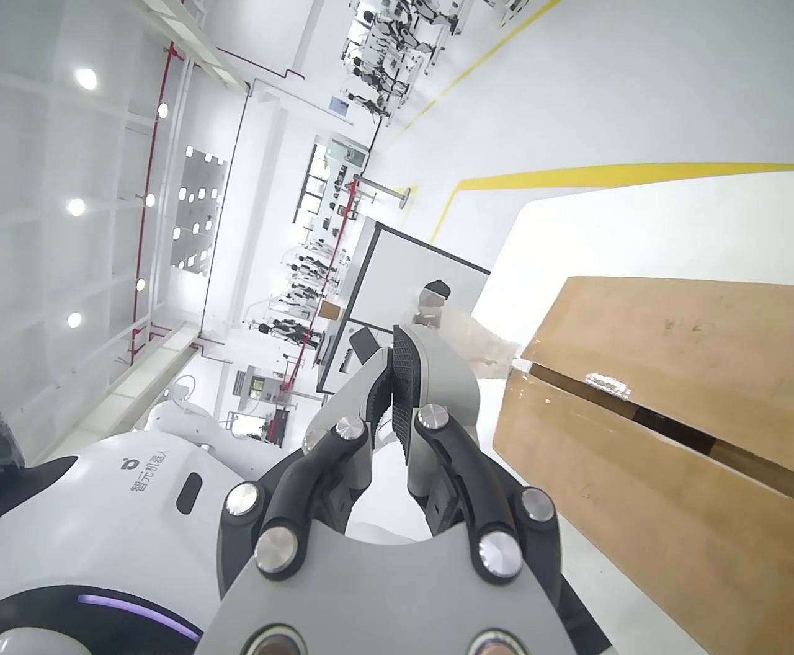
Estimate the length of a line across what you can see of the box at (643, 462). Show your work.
True size ≈ 26.2 cm
Edges: (643, 279), (643, 592)
Size in pixels = 592 − 279 = 313 px
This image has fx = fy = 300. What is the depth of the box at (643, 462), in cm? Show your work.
Depth = focal length × true size ÷ size in pixels = 300 × 26.2 ÷ 313 = 25.1 cm
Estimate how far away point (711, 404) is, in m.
0.21
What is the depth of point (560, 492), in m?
0.30
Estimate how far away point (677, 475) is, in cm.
21.4
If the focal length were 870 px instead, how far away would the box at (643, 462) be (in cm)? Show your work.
Depth = focal length × true size ÷ size in pixels = 870 × 26.2 ÷ 313 = 72.8 cm
